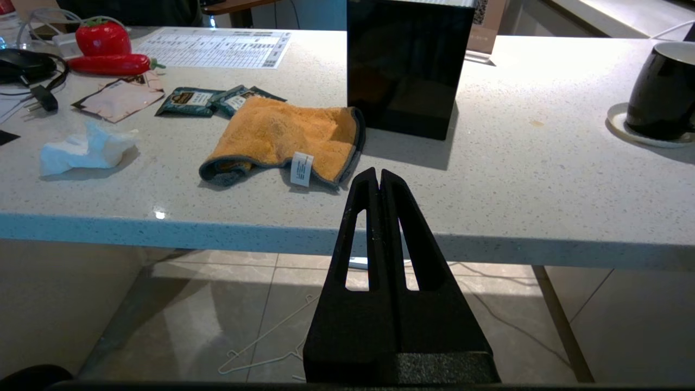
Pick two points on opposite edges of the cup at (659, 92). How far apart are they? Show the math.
True size: about 11.6 cm
Edges: (659, 43), (659, 140)
Size in the image = 140 - 43 = 97 px
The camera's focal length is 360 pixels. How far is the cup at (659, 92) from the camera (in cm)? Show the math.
Distance from the camera = focal length * true size / size in the image = 360 * 11.6 / 97 = 43.1 cm
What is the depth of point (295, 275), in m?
1.300
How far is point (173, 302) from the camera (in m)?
1.231
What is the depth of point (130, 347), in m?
1.118
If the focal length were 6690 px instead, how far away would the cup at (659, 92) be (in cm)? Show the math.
Distance from the camera = focal length * true size / size in the image = 6690 * 11.6 / 97 = 800.0 cm
